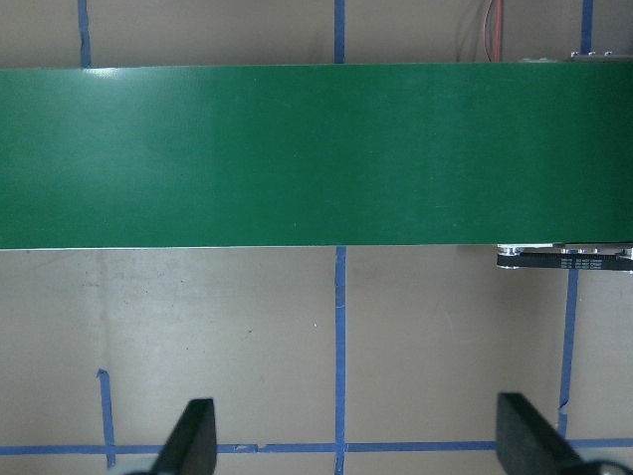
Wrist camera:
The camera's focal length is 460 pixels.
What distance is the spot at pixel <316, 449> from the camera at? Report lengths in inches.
19.5 inches
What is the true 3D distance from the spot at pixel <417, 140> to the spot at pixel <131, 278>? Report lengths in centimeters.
30.9 centimeters
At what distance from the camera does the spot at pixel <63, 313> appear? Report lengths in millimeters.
474 millimeters
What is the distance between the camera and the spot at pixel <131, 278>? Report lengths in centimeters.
47.0 centimeters
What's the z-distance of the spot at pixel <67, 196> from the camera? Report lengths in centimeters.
38.4 centimeters
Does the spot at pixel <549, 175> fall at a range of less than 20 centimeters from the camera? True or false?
False
